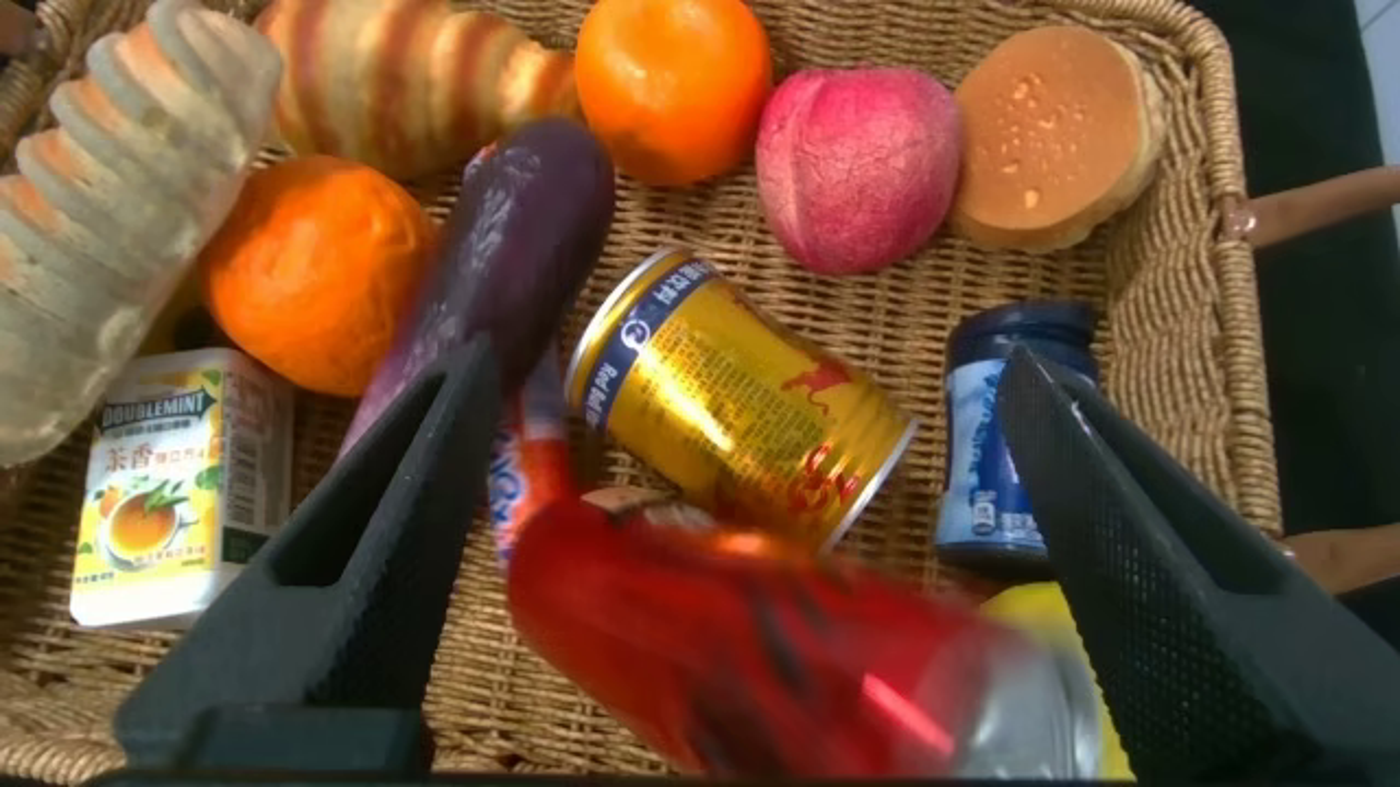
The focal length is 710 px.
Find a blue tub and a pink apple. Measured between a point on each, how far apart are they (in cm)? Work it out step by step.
Blue tub: at (978, 447), depth ≈ 21.9 cm
Pink apple: at (860, 162), depth ≈ 22.3 cm
Gap across the image ≈ 9.6 cm
Depth gap = 22.3 − 21.9 = 0.4 cm
Straight-line distance = √(gap across the image² + depth gap²) = √(9.6² + 0.4²) = 9.6 cm
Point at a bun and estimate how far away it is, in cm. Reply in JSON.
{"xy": [1059, 134], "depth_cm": 24.1}
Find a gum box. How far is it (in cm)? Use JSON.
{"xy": [152, 492], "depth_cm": 20.3}
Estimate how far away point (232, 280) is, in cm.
19.9
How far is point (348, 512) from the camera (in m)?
0.09
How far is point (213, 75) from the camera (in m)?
0.18
